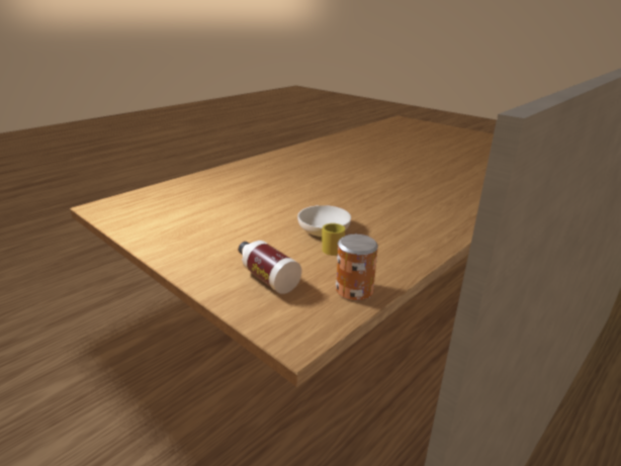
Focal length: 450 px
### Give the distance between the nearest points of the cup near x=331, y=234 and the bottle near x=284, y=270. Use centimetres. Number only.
12.4

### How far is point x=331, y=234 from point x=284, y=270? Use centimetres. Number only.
17.9

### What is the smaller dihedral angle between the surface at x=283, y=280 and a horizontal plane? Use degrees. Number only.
90

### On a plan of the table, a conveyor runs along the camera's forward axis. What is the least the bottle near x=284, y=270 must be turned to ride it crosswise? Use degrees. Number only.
48

